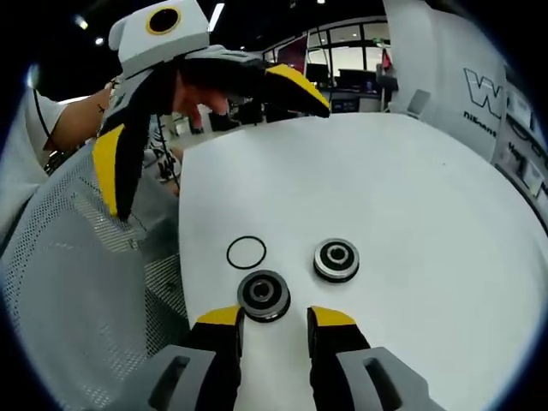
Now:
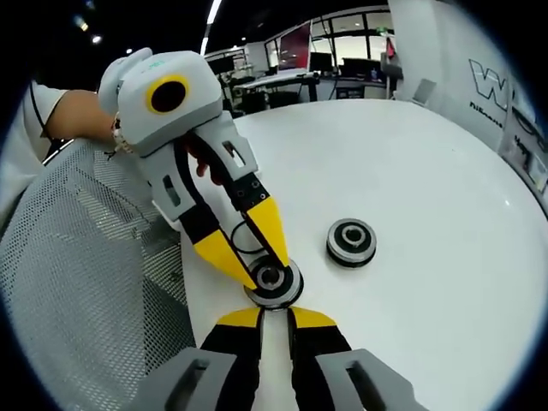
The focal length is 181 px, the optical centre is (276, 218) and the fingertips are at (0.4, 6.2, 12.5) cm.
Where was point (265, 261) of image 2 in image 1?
[257, 276]
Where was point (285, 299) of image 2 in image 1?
[273, 311]
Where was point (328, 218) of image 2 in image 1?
[316, 237]
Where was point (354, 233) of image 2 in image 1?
[338, 252]
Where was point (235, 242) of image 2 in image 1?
[231, 258]
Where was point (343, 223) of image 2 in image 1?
[329, 242]
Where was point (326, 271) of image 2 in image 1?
[313, 286]
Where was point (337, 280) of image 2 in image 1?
[323, 294]
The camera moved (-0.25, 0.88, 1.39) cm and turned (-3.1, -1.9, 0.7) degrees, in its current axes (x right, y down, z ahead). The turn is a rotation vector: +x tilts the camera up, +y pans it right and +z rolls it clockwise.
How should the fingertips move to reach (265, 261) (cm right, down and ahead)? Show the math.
Same point in image 1: (257, 276)
Lens distortion: small
Corrected for the turn = (257, 276) rotated by (3.1, 1.9, -0.7) degrees = (264, 265)
Disparity in y = 265 - 261 = 4 px, too small to triangulate
Depth: about 13.2 cm
Right of the camera = (x - centre x) * depth / focal length = (265 - 276) * 13.2 / 181 = -0.8 cm
Down from the camera = (y - centre y) * depth / focal length = (261 - 218) * 13.2 / 181 = 3.1 cm
From the fingertips = (right, down, depth) - fingertips = (-0.8, 3.1, 13.2) - (0.4, 6.2, 12.5) = (-1.2, -3.1, 0.7) cm
Between the fingers? no
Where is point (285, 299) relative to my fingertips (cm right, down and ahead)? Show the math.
Same point in image 1: (273, 311)
Lens distortion: small
Corrected for the turn = (273, 311) rotated by (3.1, 1.9, -0.7) degrees = (280, 299)
Disparity in x = 280 - 285 = -5 px, too small to triangulate
Depth: about 11.2 cm
Right of the camera: about 0.6 cm
Down from the camera: about 5.4 cm
From the fingertips = (right, down, depth) - fingertips = (0.6, 5.4, 11.2) - (0.4, 6.2, 12.5) = (0.2, -0.8, -1.3) cm
Between the fingers? yes
